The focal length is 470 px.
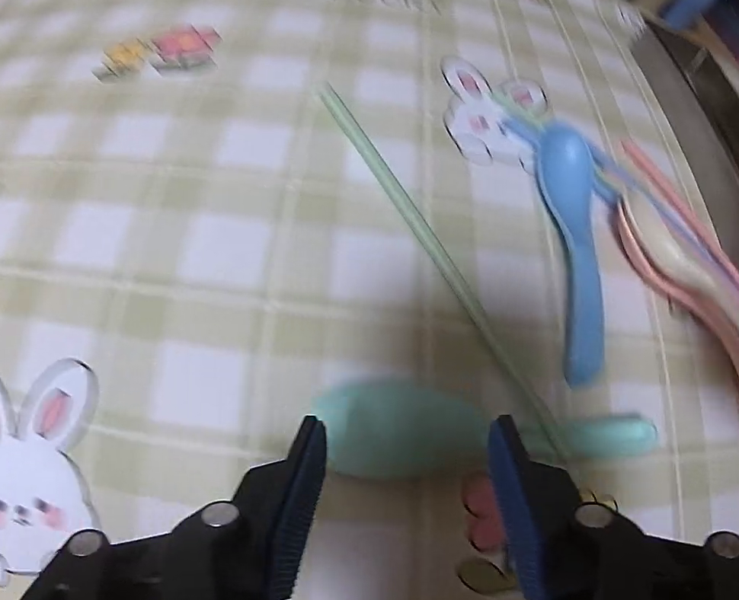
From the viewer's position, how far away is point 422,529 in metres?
0.160

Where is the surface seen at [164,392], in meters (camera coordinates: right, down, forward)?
(-0.079, 0.035, 0.167)

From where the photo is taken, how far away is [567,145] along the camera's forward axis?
23.8 centimetres

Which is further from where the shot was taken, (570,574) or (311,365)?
(311,365)

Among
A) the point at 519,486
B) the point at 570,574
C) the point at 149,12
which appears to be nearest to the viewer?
the point at 570,574

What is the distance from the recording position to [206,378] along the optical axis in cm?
17.2

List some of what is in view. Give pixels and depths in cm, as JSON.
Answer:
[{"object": "green chopstick", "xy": [417, 227], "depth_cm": 21.9}, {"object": "teal spoon", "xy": [401, 429], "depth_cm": 17.6}]

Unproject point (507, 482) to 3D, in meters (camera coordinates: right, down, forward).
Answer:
(0.029, 0.039, 0.091)

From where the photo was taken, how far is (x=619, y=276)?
9.01 inches

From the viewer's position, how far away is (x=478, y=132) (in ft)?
0.842

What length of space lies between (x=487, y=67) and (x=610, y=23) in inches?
9.14

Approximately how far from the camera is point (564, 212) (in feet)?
0.738

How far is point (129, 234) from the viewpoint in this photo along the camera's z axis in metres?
0.192

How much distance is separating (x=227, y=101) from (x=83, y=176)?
89 millimetres

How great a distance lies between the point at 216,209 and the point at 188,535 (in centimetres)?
16.4

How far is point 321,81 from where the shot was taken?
254mm

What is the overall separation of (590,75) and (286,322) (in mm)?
312

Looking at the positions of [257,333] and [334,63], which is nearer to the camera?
[257,333]
